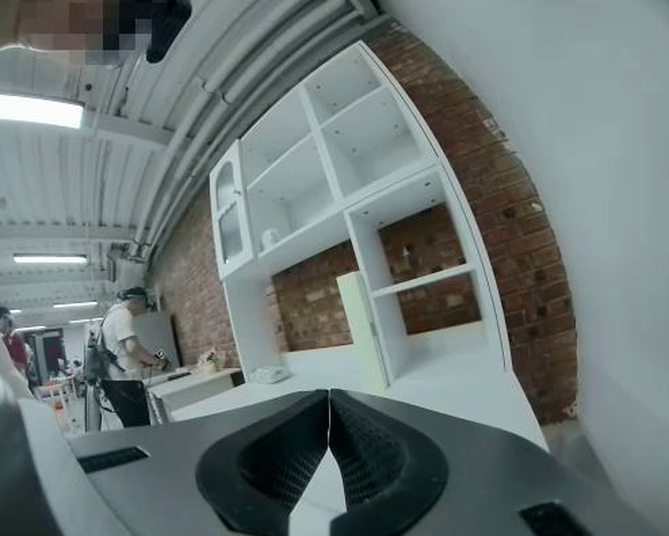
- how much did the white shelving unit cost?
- can't tell from the photo
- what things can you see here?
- white shelving unit, brick wall, desk, people, ceiling lights, pipes, gripper
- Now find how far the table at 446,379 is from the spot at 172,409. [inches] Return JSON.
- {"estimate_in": 55.7}
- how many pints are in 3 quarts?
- 6 pints
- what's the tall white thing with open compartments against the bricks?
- a shelving unit
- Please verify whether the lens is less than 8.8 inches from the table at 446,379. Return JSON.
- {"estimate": false}
